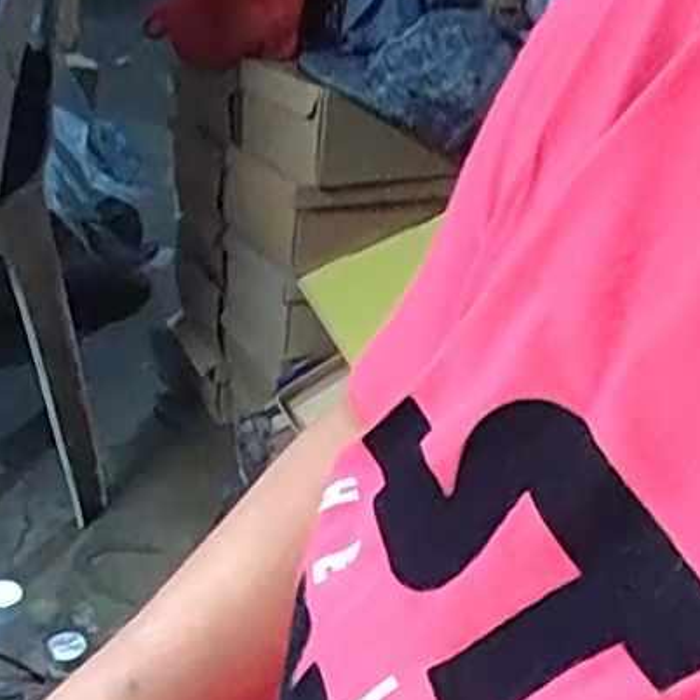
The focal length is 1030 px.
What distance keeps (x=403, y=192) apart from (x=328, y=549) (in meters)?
0.96

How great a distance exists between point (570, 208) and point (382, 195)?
930 mm

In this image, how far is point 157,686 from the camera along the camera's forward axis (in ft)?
1.09

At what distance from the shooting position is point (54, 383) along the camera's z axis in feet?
3.87

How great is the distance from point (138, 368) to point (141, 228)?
310 mm

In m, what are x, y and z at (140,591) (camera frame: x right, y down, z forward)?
(-0.238, 0.273, 1.152)

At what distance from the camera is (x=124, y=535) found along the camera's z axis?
4.008 feet

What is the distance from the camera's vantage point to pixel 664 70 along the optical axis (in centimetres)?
22.1

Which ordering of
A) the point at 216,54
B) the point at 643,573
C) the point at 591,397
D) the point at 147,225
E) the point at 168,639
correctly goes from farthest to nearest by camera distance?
the point at 147,225 → the point at 216,54 → the point at 168,639 → the point at 591,397 → the point at 643,573

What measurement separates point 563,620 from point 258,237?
3.745ft

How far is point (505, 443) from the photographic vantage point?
0.710 feet

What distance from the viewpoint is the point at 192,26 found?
1.18 m

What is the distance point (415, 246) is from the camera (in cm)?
121.0

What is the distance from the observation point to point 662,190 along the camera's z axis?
0.21 metres

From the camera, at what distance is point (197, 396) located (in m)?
1.42

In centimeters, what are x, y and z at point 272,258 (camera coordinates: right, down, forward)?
(-9.9, -11.6, 131.5)

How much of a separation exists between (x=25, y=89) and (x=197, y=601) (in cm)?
75.5

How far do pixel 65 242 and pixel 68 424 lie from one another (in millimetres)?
430

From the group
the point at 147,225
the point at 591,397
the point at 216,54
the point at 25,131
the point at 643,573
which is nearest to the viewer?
the point at 643,573

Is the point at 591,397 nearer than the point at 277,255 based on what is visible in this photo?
Yes

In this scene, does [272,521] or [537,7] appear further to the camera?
[537,7]

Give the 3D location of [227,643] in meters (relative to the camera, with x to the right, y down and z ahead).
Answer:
(-0.041, 0.099, 0.343)
